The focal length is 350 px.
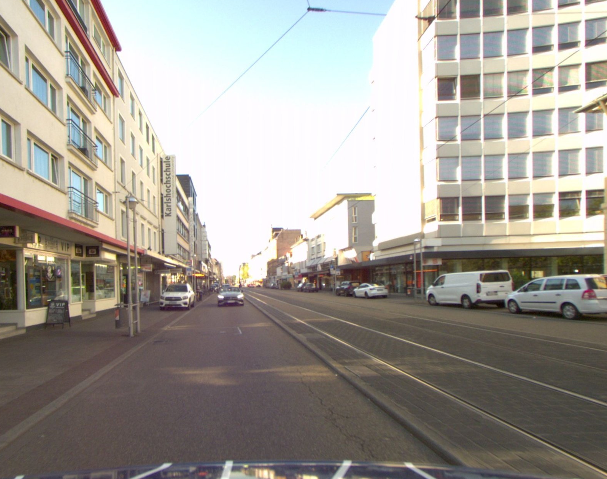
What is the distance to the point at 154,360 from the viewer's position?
7.15 meters

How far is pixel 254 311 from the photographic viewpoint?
65.0ft

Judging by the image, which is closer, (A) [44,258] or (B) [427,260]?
(A) [44,258]

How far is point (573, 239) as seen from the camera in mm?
32154

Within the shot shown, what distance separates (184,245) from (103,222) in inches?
1358

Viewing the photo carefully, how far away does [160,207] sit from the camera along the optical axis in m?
32.6

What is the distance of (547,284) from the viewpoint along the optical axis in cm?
1606

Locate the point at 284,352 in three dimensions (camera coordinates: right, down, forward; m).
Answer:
(-0.53, 2.70, 8.18)

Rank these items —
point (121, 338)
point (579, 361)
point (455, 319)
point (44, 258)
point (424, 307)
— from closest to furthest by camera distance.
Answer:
point (579, 361), point (121, 338), point (44, 258), point (455, 319), point (424, 307)

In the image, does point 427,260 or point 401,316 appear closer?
point 401,316

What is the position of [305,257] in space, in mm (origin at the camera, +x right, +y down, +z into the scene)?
(-440, 4071, 76538)

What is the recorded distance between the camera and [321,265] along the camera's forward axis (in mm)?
65754

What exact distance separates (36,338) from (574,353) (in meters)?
13.8

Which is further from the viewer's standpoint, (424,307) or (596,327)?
(424,307)

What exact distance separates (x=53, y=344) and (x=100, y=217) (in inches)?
383

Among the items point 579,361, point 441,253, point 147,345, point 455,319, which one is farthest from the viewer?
point 441,253

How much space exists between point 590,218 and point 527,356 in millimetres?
29828

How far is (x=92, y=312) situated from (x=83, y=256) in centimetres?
320

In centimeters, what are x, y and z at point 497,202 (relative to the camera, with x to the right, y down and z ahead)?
(1456, -261, 3214)

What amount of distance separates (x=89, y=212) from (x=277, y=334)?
11.4m

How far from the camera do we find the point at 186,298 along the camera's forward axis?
19.6 m

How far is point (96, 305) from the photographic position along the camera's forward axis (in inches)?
593

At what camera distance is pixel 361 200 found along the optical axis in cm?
5174
